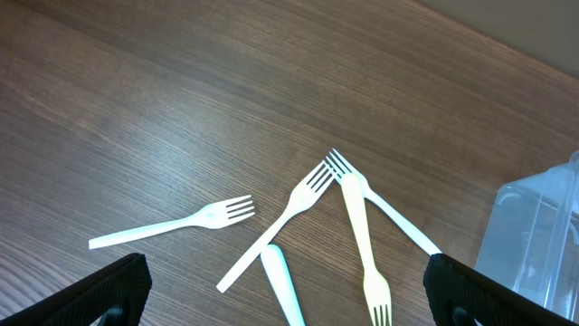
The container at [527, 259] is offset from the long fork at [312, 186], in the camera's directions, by 189 millimeters right, 61 millimeters down and 67 millimeters back.
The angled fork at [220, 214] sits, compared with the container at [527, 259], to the left in the photo.
